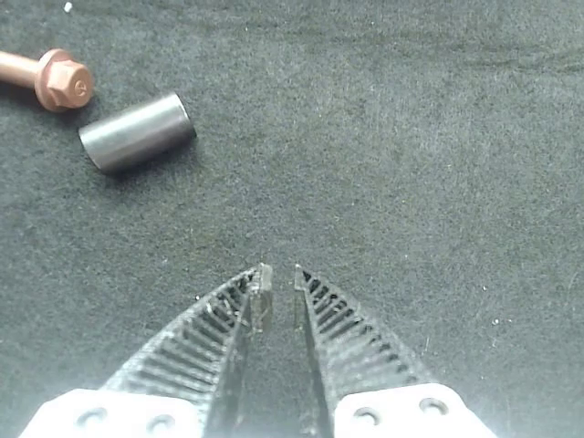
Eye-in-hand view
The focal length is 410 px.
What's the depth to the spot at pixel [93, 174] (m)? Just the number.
0.151

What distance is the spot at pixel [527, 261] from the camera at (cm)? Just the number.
16.1

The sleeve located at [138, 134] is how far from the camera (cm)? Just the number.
14.5

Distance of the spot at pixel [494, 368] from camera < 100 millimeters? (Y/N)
N

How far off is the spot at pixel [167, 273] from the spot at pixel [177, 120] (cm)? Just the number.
5.5

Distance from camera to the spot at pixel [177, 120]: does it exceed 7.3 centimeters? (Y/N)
Y

